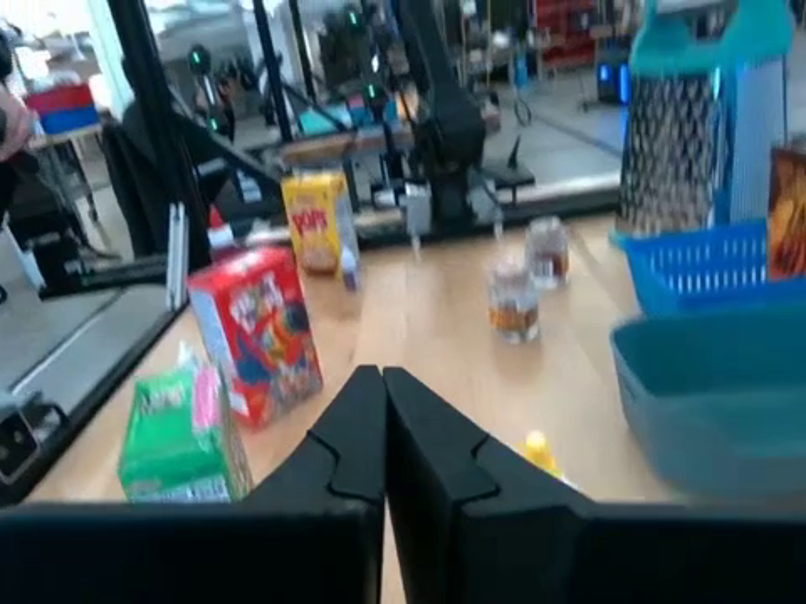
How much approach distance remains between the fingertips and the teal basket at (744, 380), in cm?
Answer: 20.3 centimetres
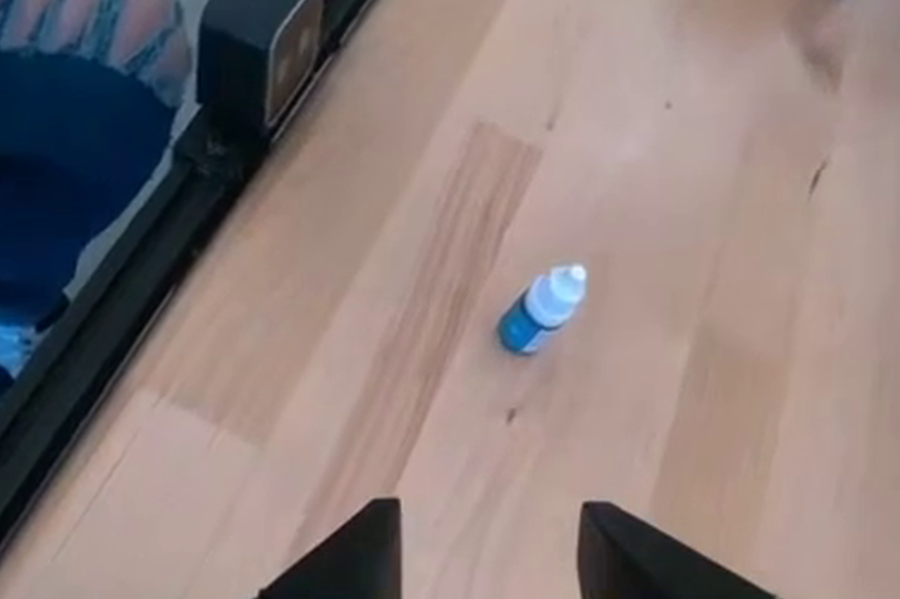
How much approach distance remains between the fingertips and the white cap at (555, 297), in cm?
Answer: 17.2 centimetres
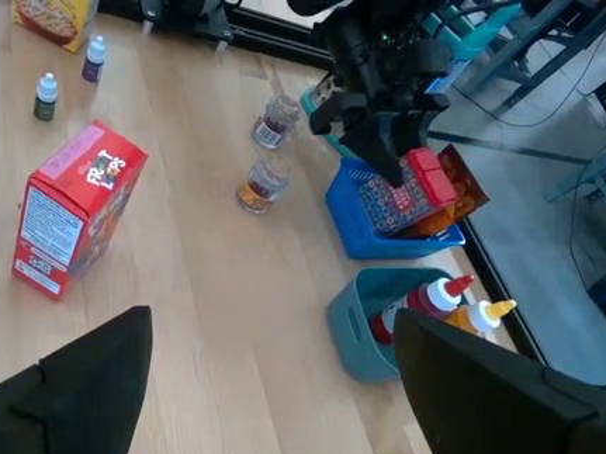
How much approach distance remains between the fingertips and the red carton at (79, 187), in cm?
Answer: 16.8 centimetres
